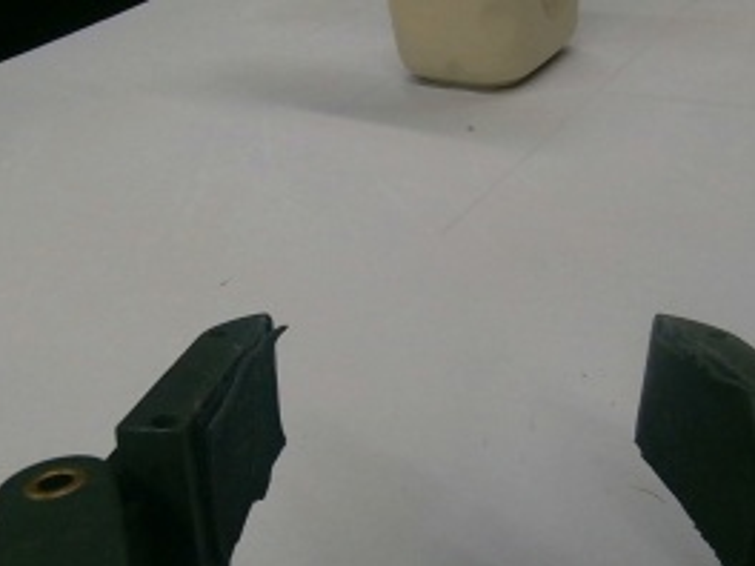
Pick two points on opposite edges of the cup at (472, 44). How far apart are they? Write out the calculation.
True span ≈ 8.9 cm
Endpoints: (396, 44), (567, 44)
Span in the image = 567 − 396 = 171 px
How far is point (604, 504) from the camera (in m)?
0.140
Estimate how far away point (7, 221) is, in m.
0.296
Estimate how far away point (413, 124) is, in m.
0.302
